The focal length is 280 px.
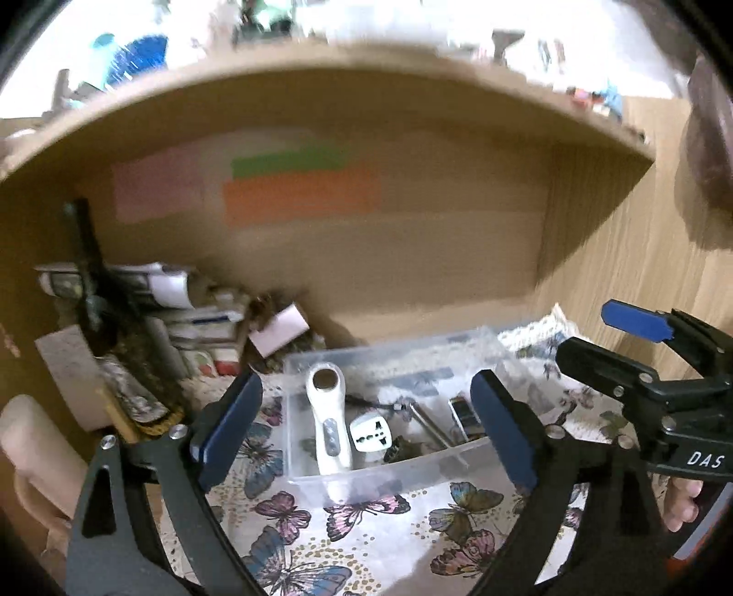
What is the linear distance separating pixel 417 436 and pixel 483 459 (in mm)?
86

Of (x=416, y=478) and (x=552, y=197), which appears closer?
(x=416, y=478)

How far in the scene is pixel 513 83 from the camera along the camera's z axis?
0.129m

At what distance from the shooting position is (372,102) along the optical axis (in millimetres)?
215

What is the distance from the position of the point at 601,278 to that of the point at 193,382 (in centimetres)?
58.2

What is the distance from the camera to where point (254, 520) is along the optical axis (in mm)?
182

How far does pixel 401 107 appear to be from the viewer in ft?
0.778

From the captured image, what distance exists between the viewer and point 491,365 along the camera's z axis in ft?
1.116

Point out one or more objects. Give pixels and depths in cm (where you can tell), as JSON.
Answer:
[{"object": "metal rod", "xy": [431, 424], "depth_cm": 29.7}, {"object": "clear plastic bin", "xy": [367, 482]}, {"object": "white plug adapter", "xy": [370, 433], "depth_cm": 25.1}]

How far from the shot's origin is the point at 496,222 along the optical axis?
0.417 m

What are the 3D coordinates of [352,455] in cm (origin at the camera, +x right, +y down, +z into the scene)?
(-1.4, 16.7, 26.0)

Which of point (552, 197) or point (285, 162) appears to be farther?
point (552, 197)

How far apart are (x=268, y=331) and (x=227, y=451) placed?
0.265 metres

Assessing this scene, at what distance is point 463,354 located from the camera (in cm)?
40.5

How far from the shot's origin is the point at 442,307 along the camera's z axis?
0.464 metres

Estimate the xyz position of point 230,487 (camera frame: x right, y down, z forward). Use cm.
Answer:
(-13.8, 19.4, 21.2)

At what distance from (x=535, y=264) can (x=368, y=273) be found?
333 mm

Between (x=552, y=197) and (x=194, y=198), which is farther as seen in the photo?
(x=552, y=197)
